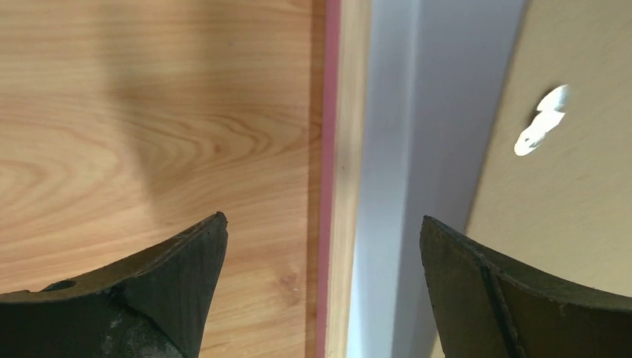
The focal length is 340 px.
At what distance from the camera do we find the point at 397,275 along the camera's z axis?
0.240 m

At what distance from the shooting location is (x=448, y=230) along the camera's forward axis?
0.122 metres

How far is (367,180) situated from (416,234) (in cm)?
6.0

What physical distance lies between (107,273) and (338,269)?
15.7 centimetres

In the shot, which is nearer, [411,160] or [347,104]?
[347,104]

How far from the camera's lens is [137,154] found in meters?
0.162

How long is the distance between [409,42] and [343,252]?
130 mm

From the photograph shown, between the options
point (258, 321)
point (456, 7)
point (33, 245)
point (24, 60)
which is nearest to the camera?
point (24, 60)

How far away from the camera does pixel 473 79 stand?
0.669 ft

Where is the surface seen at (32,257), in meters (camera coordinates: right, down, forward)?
(-0.134, 0.037, 0.162)

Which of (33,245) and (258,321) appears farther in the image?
(258,321)

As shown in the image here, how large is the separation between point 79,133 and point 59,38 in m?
0.038

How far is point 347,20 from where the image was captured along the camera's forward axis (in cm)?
16.7

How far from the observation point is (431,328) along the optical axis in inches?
10.78

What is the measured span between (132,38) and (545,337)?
0.174 metres

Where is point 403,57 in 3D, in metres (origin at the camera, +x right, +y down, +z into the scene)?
(0.048, -0.066, 0.185)

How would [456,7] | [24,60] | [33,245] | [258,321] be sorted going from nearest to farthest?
1. [24,60]
2. [33,245]
3. [456,7]
4. [258,321]

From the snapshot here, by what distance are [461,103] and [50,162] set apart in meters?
0.218

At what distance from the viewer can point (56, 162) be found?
15.3 cm

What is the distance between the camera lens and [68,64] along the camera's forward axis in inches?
5.61

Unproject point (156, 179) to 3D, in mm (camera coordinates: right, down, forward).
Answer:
(-78, 0, 168)

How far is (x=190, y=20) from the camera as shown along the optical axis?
15.1 centimetres

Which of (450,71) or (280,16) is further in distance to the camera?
(450,71)
